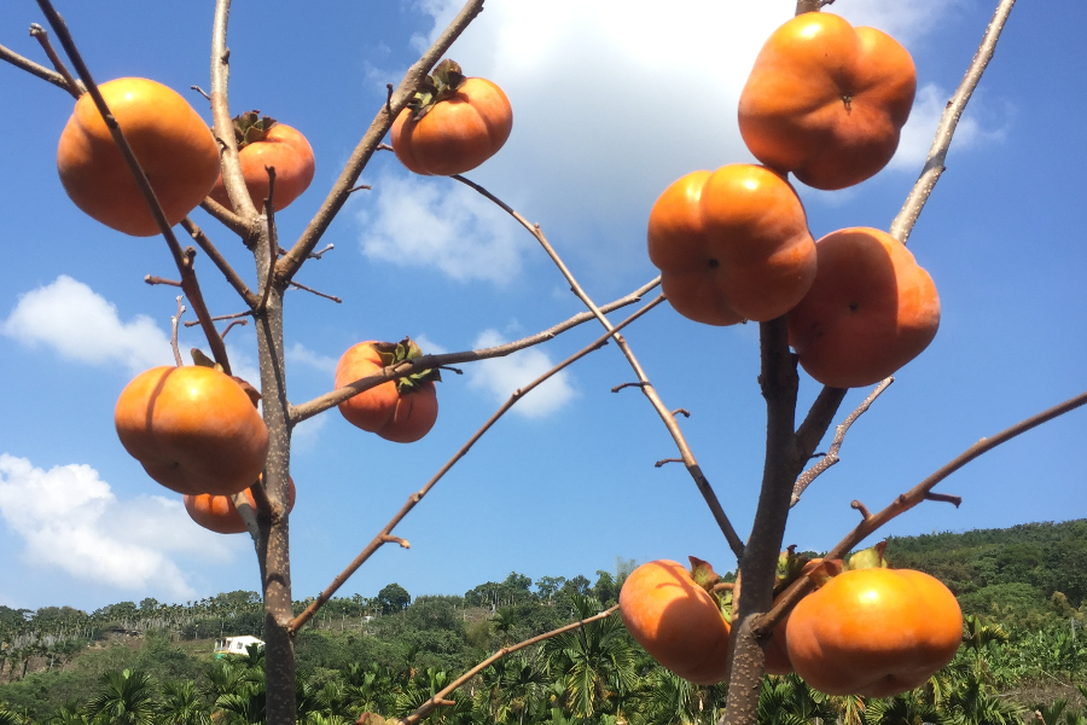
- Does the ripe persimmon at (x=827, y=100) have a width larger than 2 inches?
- Yep.
